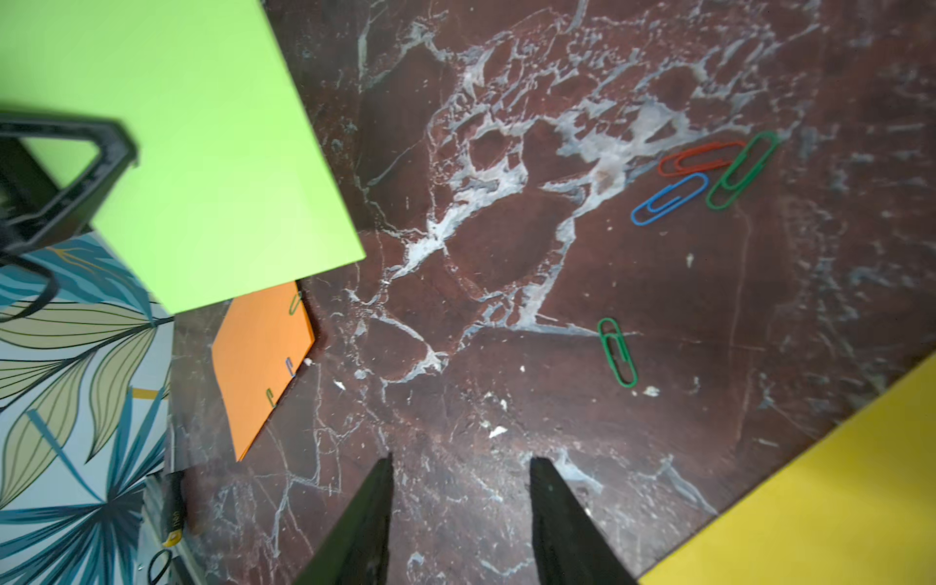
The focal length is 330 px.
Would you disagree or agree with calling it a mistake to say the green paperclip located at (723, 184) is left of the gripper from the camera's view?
agree
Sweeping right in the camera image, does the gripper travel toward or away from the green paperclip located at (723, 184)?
toward
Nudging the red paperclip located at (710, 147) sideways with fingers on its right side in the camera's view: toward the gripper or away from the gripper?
toward the gripper
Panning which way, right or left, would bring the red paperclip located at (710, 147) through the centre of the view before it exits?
right
